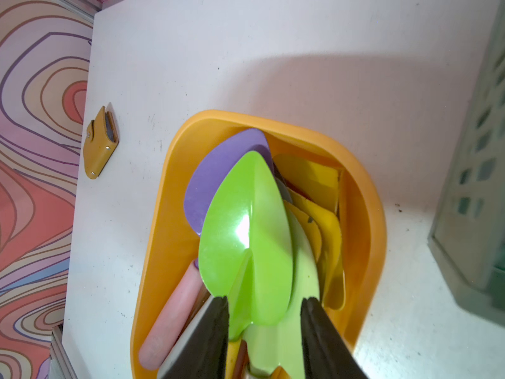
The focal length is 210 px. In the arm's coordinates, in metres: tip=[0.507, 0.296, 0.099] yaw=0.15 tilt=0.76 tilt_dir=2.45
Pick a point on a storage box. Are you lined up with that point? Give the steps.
Storage box: at (374, 223)
Where the gripper would land if lowered vertically: (290, 295)
Offset right in the image ≈ 0.041 m
Offset up in the image ≈ 0.037 m
Image right, in the arm's axes = (cos(yaw), sin(yaw)) = (cos(0.15), sin(0.15)) = (0.989, 0.149)
Image up, in the arm's axes = (-sin(yaw), cos(yaw)) = (-0.149, 0.989)
Move = offset right × image right + offset up × image up = 0.041 × (0.989, 0.149) + 0.037 × (-0.149, 0.989) = (0.035, 0.043) m
New position = tip + move = (0.507, 0.296) + (0.035, 0.043) = (0.542, 0.339) m
Distance to move = √(0.035² + 0.043²) = 0.055 m
Lined up (within 0.02 m)? 0.055 ≥ 0.02, so no
